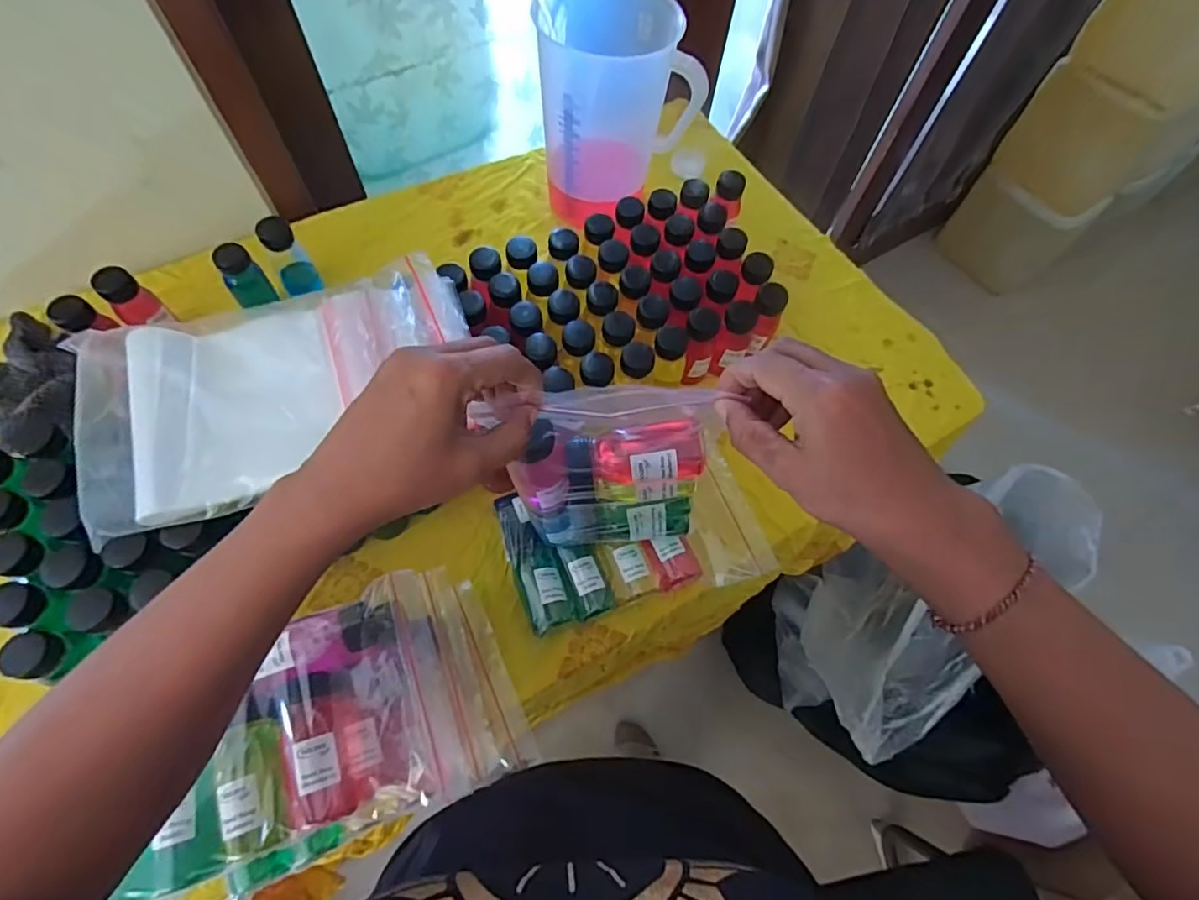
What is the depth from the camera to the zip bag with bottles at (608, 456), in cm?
40.4
